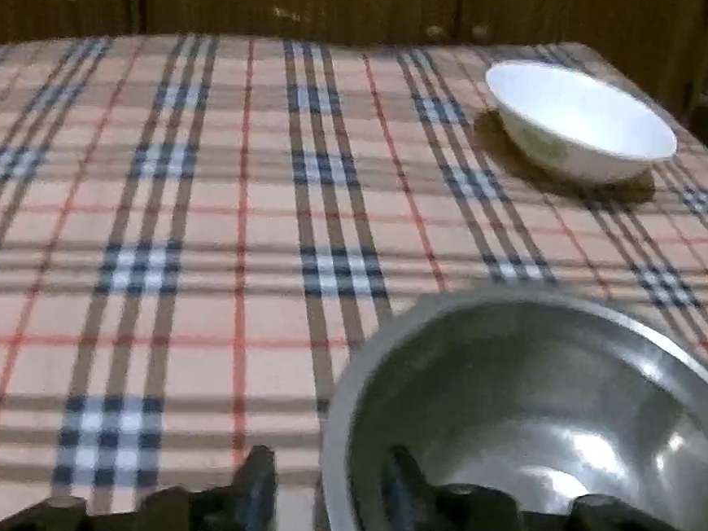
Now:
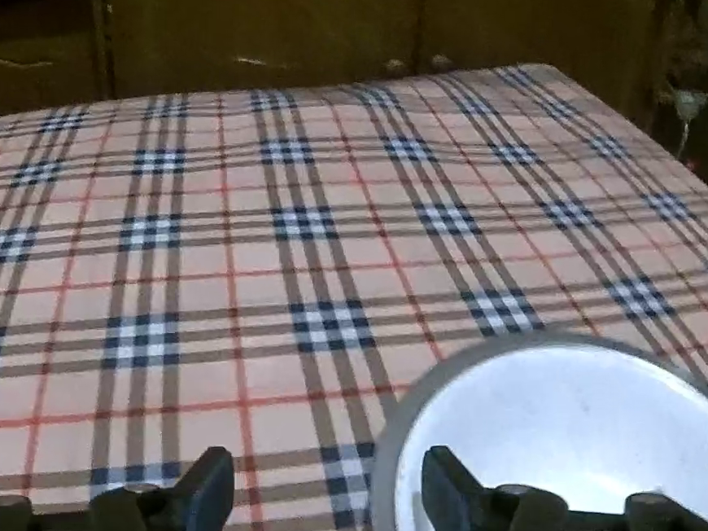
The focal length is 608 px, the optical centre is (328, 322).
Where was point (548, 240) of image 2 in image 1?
[577, 218]
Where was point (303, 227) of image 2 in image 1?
[324, 173]
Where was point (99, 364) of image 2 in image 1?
[92, 288]
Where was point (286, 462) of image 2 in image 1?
[279, 408]
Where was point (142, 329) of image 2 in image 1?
[142, 258]
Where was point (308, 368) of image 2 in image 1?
[313, 313]
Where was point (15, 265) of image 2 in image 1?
[19, 184]
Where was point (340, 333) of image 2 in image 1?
[351, 281]
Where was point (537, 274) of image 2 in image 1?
[564, 248]
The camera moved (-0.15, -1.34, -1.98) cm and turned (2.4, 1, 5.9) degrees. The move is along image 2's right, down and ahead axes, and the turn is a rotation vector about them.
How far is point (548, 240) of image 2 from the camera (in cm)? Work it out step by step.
Same point in image 1: (577, 218)
Lens distortion: too large to triangulate
Depth ~ 39.8 cm
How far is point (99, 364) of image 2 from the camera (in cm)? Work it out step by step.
Same point in image 1: (92, 288)
Lens distortion: too large to triangulate
Depth ~ 28.8 cm
